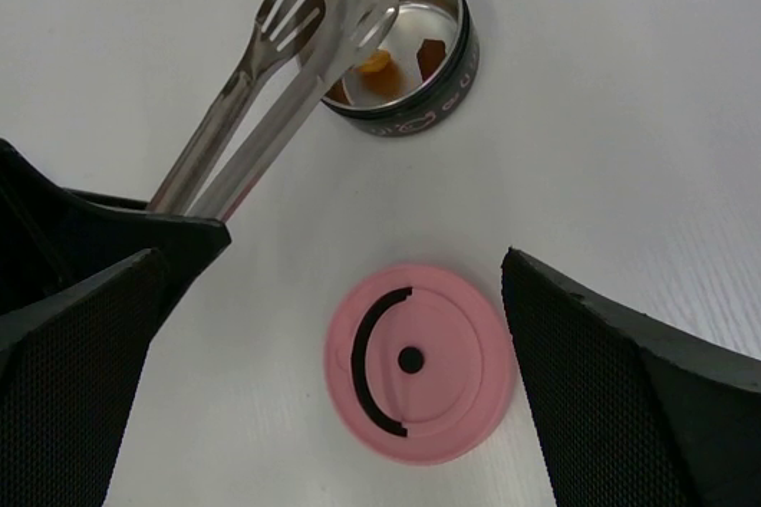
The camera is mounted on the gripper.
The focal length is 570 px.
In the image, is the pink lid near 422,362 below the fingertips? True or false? true
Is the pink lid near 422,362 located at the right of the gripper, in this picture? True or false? true
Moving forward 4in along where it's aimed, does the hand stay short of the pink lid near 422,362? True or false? false
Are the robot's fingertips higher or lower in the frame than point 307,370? higher
